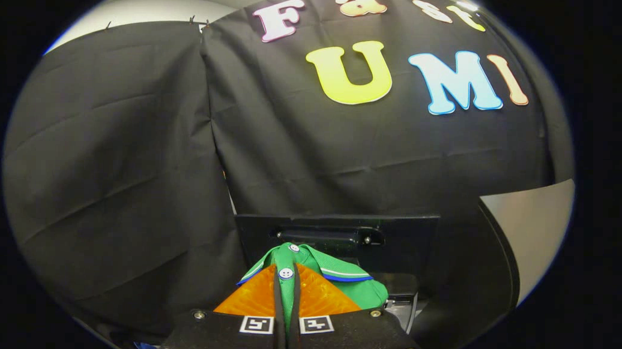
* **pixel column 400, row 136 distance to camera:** 26.4 inches
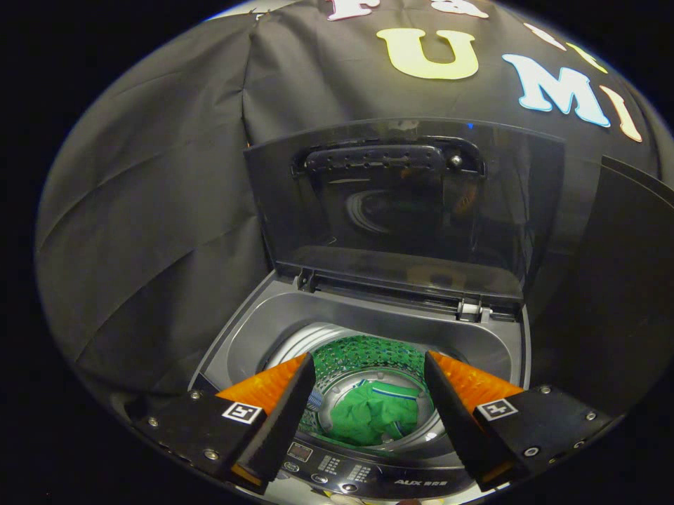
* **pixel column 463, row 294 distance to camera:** 9.8 inches
